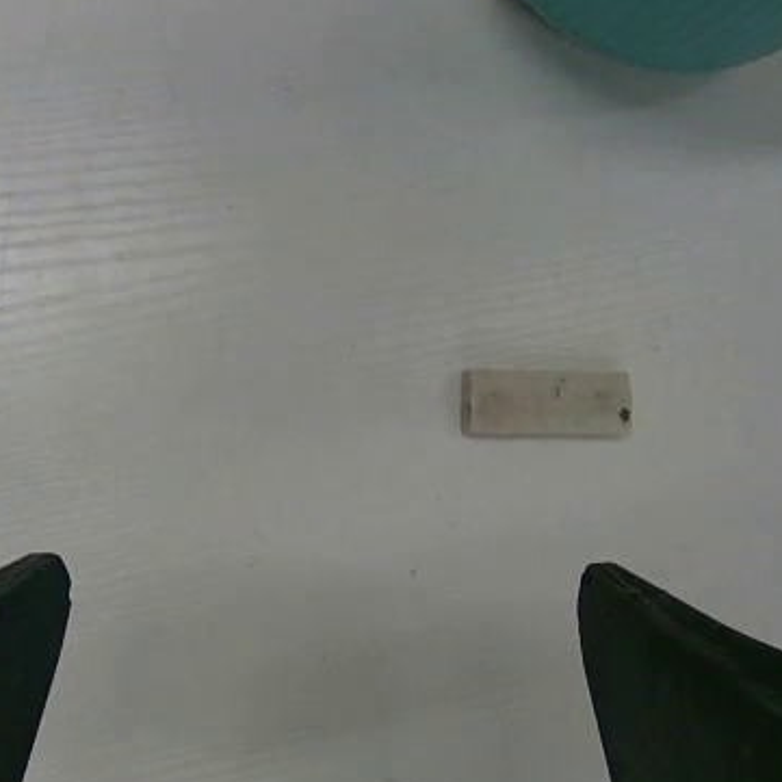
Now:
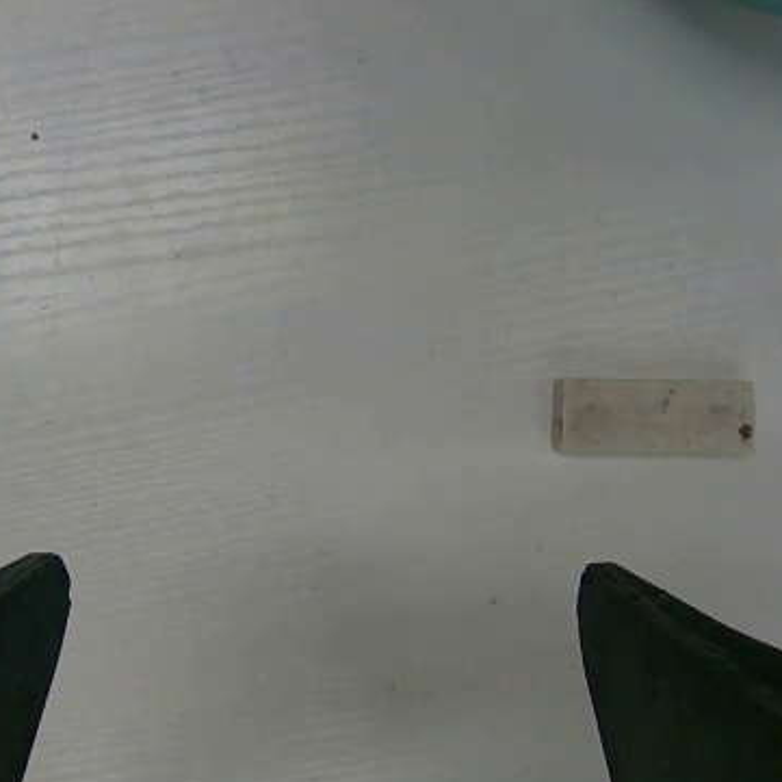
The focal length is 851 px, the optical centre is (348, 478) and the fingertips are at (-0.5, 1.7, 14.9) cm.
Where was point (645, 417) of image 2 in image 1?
[540, 402]
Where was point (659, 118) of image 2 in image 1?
[541, 148]
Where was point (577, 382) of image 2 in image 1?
[482, 372]
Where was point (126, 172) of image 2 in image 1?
[72, 179]
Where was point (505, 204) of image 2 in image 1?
[415, 217]
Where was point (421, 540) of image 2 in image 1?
[347, 518]
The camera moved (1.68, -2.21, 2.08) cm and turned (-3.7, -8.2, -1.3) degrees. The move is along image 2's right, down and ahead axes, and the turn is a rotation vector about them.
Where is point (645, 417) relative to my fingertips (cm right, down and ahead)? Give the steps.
Match in image 1: (540, 402)
Lens distortion: small
With the camera's turn undone = (540, 402) rotated by (3.7, 8.2, 1.3) degrees = (678, 348)
Shift in y = 348 − 417 = -69 px
Pixels from centre = 348 − 478 = -130 px
Depth = (focal length × move down − pixels from centre × move ahead) / shift = (851 × (-2.21) − (-130) × 2.08) / (-69) = (-1880.71 − (-270.4)) / (-69) = -1610.31 / (-69) = 23.3 cm
Right of the camera = (x − centre x) × depth / focal length = (645 − 348) × 23.3 / 851 = 8.1 cm
Down from the camera = (y − centre y) × depth / focal length = (417 − 478) × 23.3 / 851 = -1.7 cm
Offset = (right, down, depth) − fingertips = (8.1, -1.7, 23.3) − (-0.5, 1.7, 14.9) = (8.6, -3.4, 8.4) cm
Would the fingertips close on that exact spot? no
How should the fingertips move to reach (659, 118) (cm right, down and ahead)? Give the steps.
Match in image 1: (541, 148)
Lens distortion: small
With the camera's turn undone = (541, 148) rotated by (3.7, 8.2, 1.3) degrees = (691, 72)
Shift in y = 72 − 118 = -46 px
Pixels from centre = 72 − 478 = -406 px
Depth = (focal length × move down − pixels from centre × move ahead) / shift = (851 × (-2.21) − (-406) × 2.08) / (-46) = (-1880.71 − (-844.48)) / (-46) = -1036.23 / (-46) = 22.5 cm
Right of the camera ≈ 8.4 cm
Down from the camera ≈ -9.7 cm
Offset = (right, down, depth) − fingertips = (8.4, -9.7, 22.5) − (-0.5, 1.7, 14.9) = (8.9, -11.4, 7.6) cm
Would the fingertips close on that exact spot? no
